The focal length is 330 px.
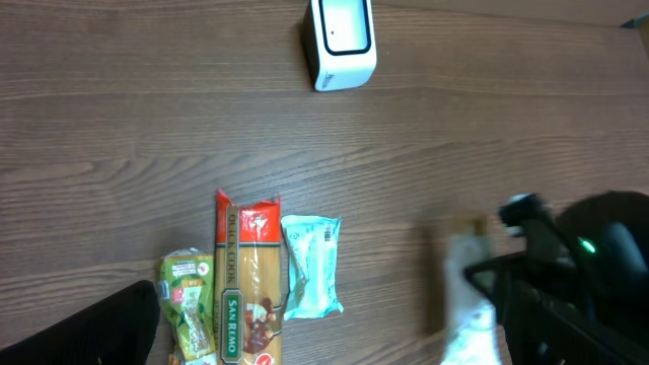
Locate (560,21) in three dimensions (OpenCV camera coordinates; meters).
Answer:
(0.513, -0.354, 0.713)

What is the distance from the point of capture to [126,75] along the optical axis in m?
0.429

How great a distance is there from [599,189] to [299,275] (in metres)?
0.627

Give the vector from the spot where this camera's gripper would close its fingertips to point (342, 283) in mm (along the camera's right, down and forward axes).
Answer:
(24, 105, 361)

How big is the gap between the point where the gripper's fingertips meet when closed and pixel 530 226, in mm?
315

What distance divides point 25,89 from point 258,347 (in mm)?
413

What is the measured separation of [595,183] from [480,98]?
29.9 cm

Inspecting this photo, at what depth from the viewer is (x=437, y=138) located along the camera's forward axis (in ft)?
1.817

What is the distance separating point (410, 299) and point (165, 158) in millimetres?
391

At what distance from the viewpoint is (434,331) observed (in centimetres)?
48.2

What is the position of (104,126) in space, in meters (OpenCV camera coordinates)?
(-0.277, -0.072, 0.409)

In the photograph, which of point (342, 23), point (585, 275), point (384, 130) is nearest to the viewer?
point (585, 275)

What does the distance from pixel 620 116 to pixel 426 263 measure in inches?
23.34

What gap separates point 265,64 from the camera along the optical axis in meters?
0.489

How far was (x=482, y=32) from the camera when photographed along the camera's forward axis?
0.636m

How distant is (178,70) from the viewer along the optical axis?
1.478 ft

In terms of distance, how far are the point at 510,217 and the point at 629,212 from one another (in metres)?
0.116

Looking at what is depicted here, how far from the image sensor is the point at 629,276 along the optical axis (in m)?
0.238

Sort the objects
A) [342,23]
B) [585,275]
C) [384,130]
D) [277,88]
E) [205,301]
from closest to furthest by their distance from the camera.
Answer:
[585,275], [205,301], [342,23], [277,88], [384,130]

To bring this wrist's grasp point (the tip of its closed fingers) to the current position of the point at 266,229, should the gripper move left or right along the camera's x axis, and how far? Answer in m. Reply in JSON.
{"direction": "left", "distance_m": 0.071}

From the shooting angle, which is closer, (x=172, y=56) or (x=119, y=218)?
(x=119, y=218)

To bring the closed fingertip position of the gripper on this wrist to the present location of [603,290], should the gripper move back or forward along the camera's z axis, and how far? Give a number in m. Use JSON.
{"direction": "forward", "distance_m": 0.160}

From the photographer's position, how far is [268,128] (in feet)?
1.543

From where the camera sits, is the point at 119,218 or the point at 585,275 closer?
the point at 585,275

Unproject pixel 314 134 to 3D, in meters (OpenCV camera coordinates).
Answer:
(-0.016, -0.073, 0.490)

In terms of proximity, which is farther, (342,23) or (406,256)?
(406,256)

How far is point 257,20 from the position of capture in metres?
0.500
